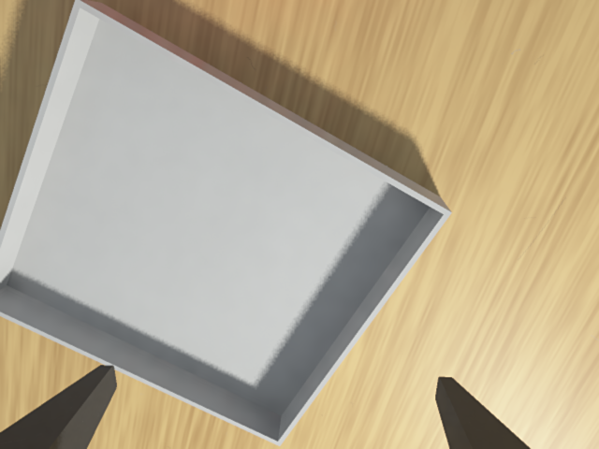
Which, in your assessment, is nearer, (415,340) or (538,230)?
(538,230)

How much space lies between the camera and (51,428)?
120 mm

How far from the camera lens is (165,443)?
328 millimetres

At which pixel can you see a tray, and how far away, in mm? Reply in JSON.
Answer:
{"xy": [199, 228], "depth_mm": 262}

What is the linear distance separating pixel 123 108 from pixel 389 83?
138 mm

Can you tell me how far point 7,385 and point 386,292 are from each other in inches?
10.56

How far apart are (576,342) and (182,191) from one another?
0.819 ft

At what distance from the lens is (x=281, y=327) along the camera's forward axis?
283mm

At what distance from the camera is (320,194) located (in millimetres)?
250

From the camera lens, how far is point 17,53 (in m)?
0.236

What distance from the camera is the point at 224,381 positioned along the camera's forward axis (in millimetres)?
301

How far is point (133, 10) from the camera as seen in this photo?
8.87 inches

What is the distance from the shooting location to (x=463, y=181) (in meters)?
0.246

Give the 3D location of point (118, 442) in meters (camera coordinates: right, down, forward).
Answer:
(-0.130, 0.157, 0.330)

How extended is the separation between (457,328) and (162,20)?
237mm

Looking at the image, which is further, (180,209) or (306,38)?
(180,209)

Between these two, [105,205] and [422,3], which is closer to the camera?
[422,3]

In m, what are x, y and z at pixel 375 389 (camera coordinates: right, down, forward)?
(0.050, 0.107, 0.299)
